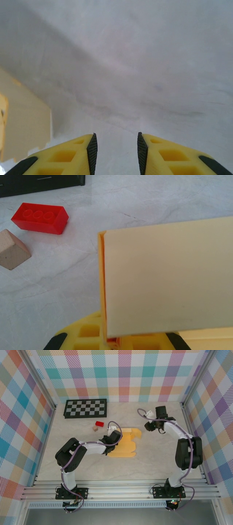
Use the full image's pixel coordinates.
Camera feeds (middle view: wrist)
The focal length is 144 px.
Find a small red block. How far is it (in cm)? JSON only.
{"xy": [40, 218], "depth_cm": 18.1}
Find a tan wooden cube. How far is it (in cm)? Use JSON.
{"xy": [12, 249], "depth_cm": 15.9}
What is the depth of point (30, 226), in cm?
18.4
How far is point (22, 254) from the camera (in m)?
0.171
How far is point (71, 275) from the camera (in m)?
0.163
